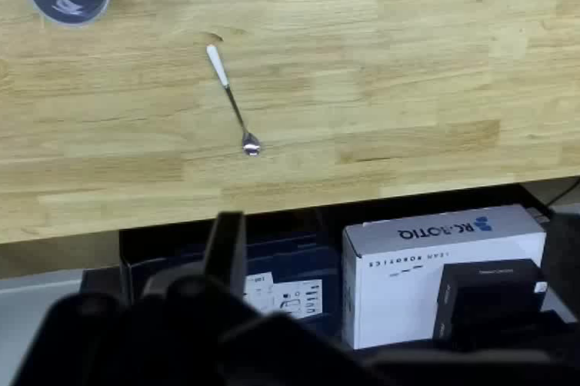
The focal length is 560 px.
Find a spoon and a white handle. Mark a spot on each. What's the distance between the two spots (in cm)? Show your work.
Spoon: at (251, 145), depth ≈ 82.6 cm
White handle: at (211, 49), depth ≈ 76.3 cm
Gap across the image ≈ 13.7 cm
Depth gap = 82.6 − 76.3 = 6.3 cm
Straight-line distance = √(gap across the image² + depth gap²) = √(13.7² + 6.3²) = 15.1 cm
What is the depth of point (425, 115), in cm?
87.6
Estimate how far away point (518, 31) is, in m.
0.846
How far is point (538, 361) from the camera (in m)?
0.095
